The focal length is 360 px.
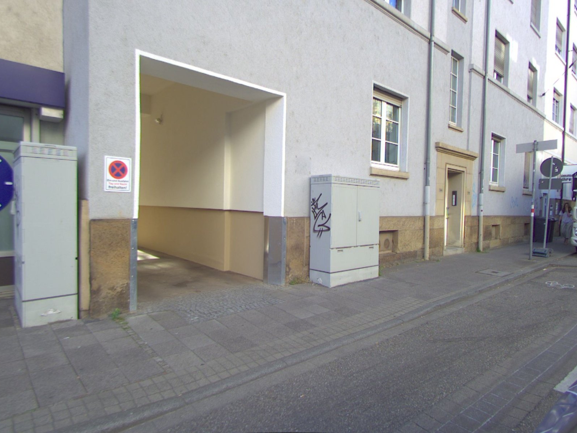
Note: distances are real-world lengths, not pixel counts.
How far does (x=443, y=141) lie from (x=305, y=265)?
5588 mm

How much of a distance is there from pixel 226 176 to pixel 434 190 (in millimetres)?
5571

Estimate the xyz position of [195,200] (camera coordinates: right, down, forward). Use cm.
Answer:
(-208, -34, 803)

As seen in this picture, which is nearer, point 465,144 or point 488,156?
point 465,144

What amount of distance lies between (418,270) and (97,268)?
602 centimetres

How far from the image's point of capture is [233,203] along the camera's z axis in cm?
710

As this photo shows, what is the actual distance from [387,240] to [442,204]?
8.13 feet

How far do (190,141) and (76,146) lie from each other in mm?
4245

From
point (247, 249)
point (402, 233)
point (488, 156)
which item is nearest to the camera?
point (247, 249)

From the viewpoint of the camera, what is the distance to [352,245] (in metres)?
6.36

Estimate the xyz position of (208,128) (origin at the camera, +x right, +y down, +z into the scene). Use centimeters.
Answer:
(-169, -179, 754)

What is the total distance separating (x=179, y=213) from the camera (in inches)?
348

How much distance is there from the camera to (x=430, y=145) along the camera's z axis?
9011 mm

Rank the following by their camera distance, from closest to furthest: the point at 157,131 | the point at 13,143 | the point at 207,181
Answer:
the point at 13,143, the point at 207,181, the point at 157,131

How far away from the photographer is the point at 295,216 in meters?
6.12

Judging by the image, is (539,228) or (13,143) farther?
(539,228)

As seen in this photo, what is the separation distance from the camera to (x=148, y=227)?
10344 millimetres

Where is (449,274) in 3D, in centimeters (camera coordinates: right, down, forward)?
(328, 113, 730)

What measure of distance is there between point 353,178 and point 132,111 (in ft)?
12.1

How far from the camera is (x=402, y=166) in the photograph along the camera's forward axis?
861cm

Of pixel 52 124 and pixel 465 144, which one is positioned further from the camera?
pixel 465 144

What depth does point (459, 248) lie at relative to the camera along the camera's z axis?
10519 millimetres

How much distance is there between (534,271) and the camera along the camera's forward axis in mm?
8271
